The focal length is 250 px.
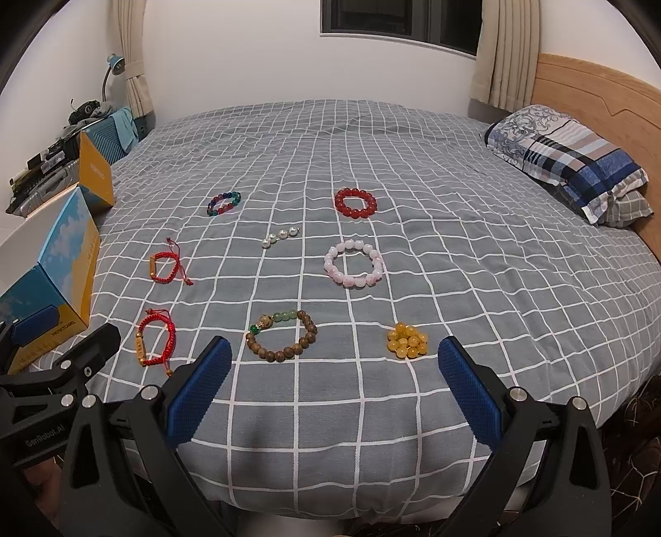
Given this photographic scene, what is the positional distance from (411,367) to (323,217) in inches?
9.74

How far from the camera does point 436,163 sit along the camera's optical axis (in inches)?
24.40

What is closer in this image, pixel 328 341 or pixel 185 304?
pixel 328 341

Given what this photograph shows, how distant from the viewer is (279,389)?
6.88 inches

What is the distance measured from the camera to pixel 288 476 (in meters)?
0.131

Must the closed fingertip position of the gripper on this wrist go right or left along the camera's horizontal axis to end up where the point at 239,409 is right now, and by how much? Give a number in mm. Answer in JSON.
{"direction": "left", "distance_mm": 74}

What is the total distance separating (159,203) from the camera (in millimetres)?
413

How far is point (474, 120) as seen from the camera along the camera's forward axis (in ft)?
3.273

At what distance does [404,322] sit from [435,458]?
0.132 metres

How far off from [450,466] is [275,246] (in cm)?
30.4

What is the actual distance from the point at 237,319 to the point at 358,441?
0.508 feet

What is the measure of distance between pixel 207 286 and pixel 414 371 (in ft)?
0.767

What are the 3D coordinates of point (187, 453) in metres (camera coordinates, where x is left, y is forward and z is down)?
(0.114, 0.130, 0.139)

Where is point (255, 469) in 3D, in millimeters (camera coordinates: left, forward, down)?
(58, 131, 140)

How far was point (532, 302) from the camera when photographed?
25.0 centimetres

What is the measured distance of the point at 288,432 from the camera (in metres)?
0.153

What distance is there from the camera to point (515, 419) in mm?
51

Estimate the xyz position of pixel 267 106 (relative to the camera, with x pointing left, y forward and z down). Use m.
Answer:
(0.332, 0.994, -0.770)

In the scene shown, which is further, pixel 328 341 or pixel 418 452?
pixel 328 341

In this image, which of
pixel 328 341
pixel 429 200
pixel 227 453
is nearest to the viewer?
pixel 227 453

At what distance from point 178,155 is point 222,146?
0.177 m

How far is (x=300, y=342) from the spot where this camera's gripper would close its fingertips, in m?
0.083

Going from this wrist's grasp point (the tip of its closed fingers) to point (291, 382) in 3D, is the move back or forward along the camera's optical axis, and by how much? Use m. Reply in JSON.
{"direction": "forward", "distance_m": 0.050}

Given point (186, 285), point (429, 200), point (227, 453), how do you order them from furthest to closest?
point (429, 200), point (186, 285), point (227, 453)

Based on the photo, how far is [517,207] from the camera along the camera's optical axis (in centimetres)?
41.3

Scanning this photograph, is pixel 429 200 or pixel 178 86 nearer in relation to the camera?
pixel 429 200

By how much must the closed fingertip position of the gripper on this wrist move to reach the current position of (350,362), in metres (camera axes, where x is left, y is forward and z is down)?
(-0.009, 0.069, 0.039)
